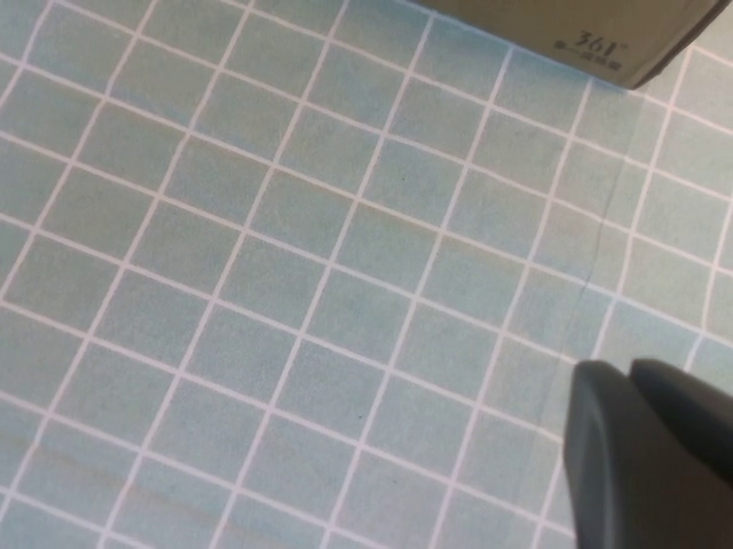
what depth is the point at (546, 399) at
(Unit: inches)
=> 14.1 inches
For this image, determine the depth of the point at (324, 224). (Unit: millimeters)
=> 369 millimeters
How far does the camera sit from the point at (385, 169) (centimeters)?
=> 37.9 centimeters
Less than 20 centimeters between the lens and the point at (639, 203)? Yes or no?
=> No
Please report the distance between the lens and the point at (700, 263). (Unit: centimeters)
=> 38.1 centimeters
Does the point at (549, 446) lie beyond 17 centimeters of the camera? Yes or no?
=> Yes
